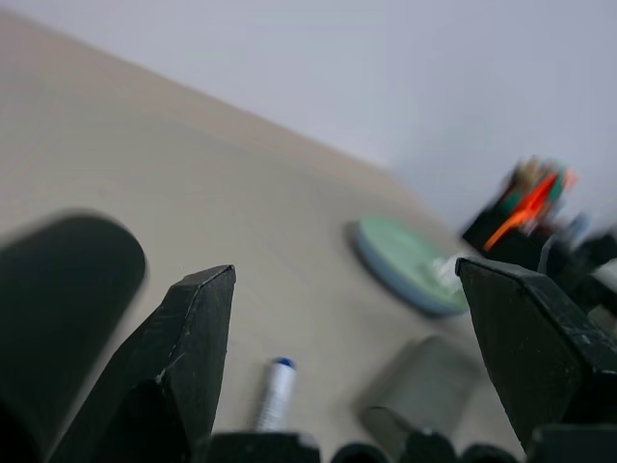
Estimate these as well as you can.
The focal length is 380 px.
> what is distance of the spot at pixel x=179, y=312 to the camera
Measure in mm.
Roughly 70 millimeters.
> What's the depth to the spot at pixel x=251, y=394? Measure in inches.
Roughly 8.3 inches.
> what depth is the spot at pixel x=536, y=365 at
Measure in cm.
Roughly 7.1 centimeters.
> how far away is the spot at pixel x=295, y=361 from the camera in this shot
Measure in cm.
Roughly 25.1 centimeters.
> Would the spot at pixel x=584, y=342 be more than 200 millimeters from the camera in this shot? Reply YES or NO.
NO.
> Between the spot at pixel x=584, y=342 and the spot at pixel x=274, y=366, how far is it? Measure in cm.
Roughly 19.6 centimeters.
